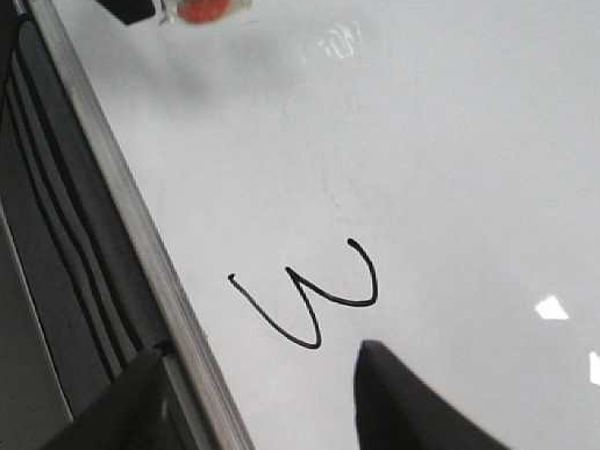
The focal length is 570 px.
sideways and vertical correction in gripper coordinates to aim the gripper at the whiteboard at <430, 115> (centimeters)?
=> Right: 9.2cm and up: 2.2cm.
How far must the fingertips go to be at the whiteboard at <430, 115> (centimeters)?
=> Approximately 22.9cm.
